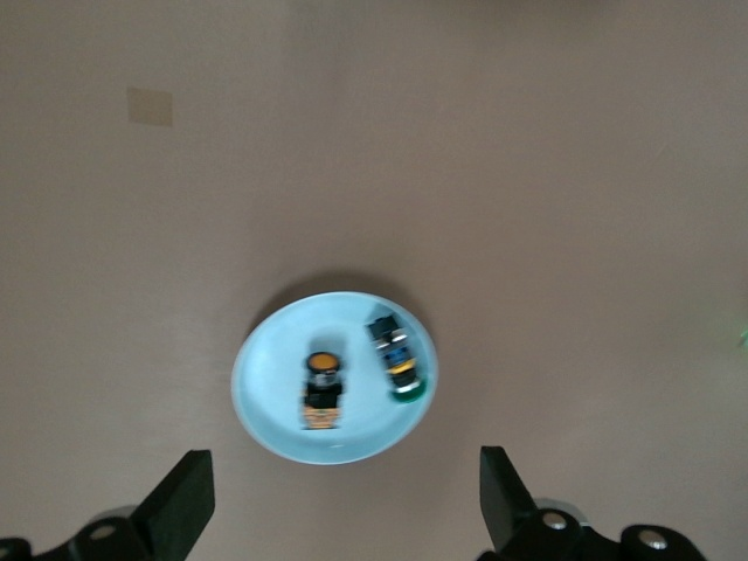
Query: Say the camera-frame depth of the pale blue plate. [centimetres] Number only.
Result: 40.9
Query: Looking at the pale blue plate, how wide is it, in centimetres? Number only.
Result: 18.8
